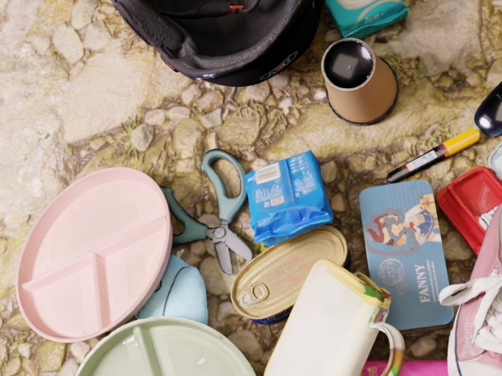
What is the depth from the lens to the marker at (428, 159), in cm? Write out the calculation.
Edge pixels: (386, 179), (480, 132)
Real size across the line of sight ≈ 12.8 cm
Size in the image = sqrt((480 - 386)^2 + (179 - 132)^2) = 105 px
Focal length ≈ 740 px
Distance = focal length * real size / size in the image = 740 * 12.8 / 105 = 90.2 cm
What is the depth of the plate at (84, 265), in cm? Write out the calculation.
Edge pixels: (93, 172), (93, 338)
Real size across the line of sight ≈ 20.4 cm
Size in the image = 338 - 172 = 166 px
Distance = focal length * real size / size in the image = 740 * 20.4 / 166 = 90.9 cm
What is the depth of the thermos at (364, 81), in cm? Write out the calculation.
Edge pixels: (359, 39), (359, 125)
Real size across the line of sight ≈ 10.3 cm
Size in the image = 125 - 39 = 86 px
Distance = focal length * real size / size in the image = 740 * 10.3 / 86 = 88.6 cm
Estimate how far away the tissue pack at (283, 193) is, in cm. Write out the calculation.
Edge pixels: (250, 224), (327, 197)
Real size across the line of sight ≈ 9.6 cm
Size in the image = sqrt((327 - 250)^2 + (224 - 197)^2) = 82 px
Distance = focal length * real size / size in the image = 740 * 9.6 / 82 = 86.6 cm
